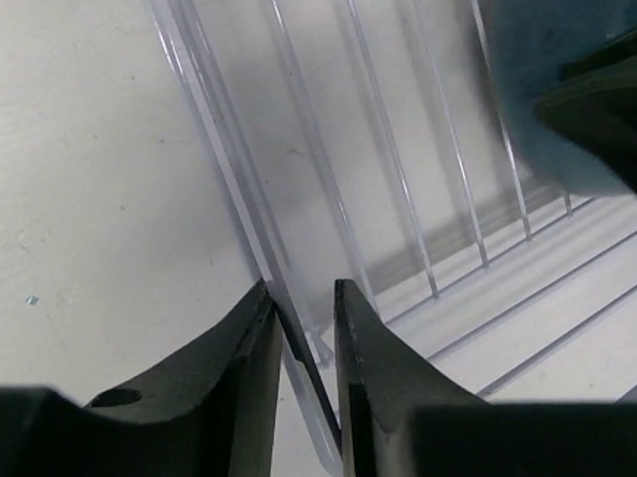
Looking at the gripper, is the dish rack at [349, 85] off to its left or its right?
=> Hmm, right.
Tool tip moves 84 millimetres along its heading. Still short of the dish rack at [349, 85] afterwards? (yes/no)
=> Yes
